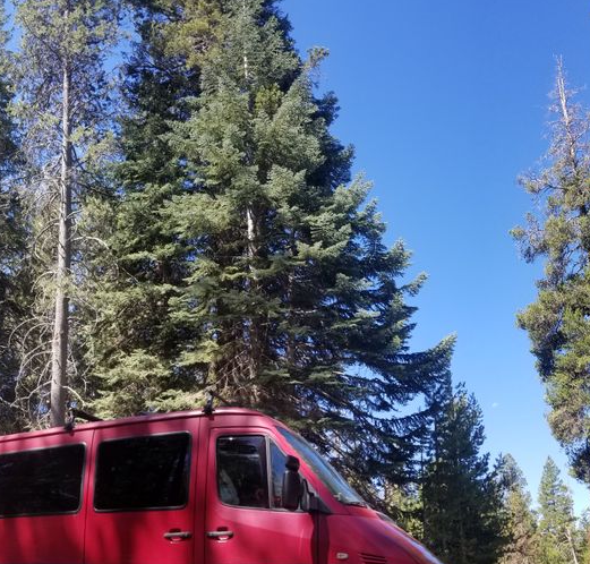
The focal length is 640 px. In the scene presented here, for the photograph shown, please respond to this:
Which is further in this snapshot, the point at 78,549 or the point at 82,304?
the point at 82,304

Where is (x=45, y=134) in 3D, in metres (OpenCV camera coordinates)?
(-7.09, -4.19, 17.97)

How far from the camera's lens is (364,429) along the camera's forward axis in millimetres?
16869

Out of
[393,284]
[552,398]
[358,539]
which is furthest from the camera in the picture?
[552,398]

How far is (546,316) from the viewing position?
84.1 ft

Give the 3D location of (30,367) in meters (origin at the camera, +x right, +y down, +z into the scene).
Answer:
(-7.76, 2.50, 18.10)

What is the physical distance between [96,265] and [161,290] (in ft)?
9.73

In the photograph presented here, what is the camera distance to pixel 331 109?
22.2 metres

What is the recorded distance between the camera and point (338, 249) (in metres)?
15.7

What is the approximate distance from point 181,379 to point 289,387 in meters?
3.00

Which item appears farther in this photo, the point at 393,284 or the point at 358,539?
the point at 393,284

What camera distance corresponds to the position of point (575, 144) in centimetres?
2685

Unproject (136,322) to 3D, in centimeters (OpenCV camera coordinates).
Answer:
(-445, 113, 1758)

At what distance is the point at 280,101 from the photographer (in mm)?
18531

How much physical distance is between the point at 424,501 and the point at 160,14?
20802 mm

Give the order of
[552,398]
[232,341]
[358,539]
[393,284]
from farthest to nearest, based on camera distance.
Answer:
[552,398] > [393,284] > [232,341] > [358,539]

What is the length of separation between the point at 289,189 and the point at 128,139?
21.9 feet

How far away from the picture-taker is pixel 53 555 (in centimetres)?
615

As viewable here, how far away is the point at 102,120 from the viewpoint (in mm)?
19436

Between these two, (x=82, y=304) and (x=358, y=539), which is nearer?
(x=358, y=539)

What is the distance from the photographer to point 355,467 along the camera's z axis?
16362 mm

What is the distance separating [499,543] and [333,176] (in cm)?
1614

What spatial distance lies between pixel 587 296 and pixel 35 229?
19.4 meters
